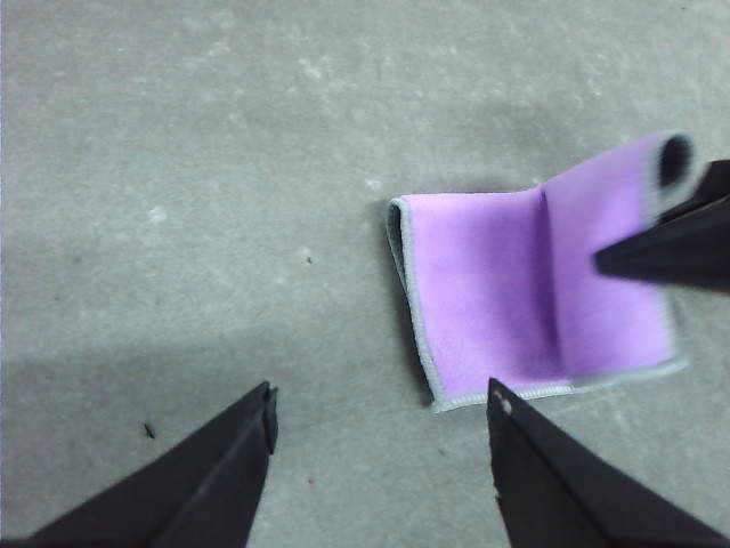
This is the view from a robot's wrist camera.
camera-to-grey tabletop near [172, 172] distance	28.5cm
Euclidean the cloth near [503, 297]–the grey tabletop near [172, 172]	20.0cm
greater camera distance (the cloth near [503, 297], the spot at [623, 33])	the spot at [623, 33]
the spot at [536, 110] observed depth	40.8cm
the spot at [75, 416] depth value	22.3cm
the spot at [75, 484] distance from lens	21.3cm
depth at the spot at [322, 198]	31.0cm
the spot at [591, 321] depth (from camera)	25.7cm
